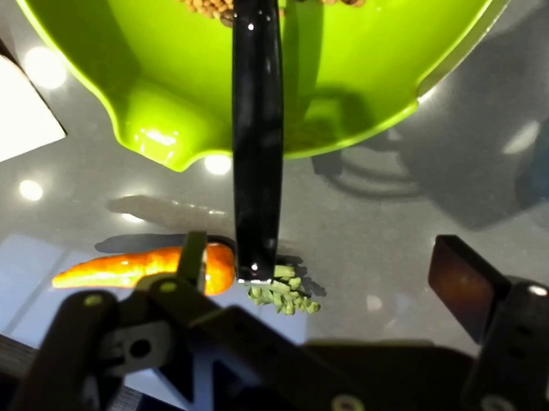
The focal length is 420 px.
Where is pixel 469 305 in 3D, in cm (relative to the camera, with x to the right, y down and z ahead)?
(6.2, 3.2, 14.0)

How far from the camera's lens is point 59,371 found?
0.263 feet

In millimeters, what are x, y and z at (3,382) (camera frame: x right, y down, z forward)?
(-1771, 1158, 2622)

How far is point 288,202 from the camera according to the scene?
0.31 meters

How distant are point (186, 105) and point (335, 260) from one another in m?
0.19

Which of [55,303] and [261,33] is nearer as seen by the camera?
[261,33]

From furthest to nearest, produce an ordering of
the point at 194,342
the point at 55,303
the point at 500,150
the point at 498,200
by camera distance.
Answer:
the point at 55,303 > the point at 498,200 > the point at 500,150 > the point at 194,342

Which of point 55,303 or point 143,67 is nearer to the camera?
point 143,67

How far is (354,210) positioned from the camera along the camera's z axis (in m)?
0.30

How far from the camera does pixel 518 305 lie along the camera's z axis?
0.11 m

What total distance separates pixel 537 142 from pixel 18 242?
41.7 cm

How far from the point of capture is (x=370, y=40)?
0.20m

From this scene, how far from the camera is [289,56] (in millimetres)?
218

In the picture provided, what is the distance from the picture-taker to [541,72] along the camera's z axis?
234mm

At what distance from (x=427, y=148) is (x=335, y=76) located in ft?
0.32

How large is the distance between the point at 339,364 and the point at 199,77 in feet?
0.56

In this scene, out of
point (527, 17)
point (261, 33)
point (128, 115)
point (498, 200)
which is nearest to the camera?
point (261, 33)

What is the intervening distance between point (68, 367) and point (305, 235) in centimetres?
25.2

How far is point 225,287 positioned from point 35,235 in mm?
190

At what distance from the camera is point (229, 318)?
94mm

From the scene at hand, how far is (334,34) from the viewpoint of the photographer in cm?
21.2

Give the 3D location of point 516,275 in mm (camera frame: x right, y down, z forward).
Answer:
(176, 52, 322)

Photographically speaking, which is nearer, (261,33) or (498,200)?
(261,33)
